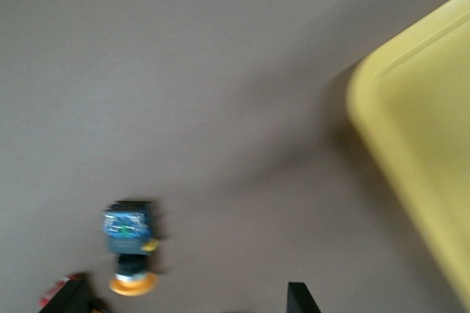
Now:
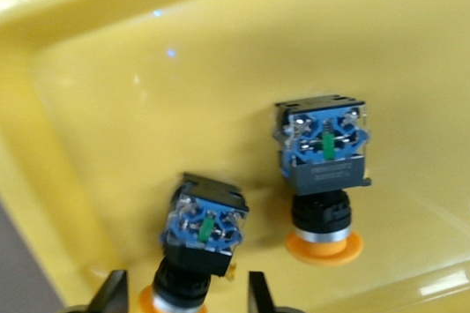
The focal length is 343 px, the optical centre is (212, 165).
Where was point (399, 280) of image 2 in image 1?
out of view
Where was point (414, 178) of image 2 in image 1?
out of view
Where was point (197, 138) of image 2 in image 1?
out of view
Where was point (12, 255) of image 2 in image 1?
[359, 213]
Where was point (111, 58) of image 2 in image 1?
[415, 73]
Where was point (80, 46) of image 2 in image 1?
[397, 71]
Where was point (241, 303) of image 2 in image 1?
out of view
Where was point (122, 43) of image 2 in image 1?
[421, 62]
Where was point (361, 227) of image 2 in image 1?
out of view
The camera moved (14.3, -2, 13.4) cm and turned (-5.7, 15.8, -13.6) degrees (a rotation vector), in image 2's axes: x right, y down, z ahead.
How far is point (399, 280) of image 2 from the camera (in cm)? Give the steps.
Same point in image 1: out of view, so can't triangulate
Estimated depth ≈ 21.8 cm
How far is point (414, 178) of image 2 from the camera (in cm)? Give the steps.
Same point in image 1: out of view, so can't triangulate
Estimated depth ≈ 19.2 cm
